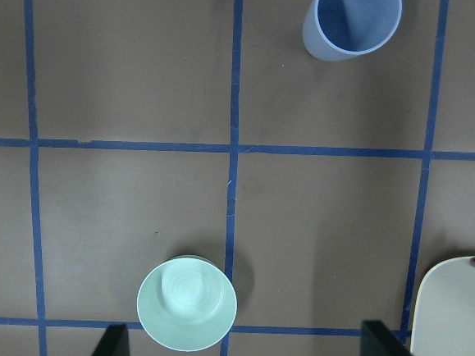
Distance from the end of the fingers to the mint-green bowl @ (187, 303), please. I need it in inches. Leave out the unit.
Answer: 13.7
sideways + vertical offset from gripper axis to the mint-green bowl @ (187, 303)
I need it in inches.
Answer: 1.9 left, then 4.6 down
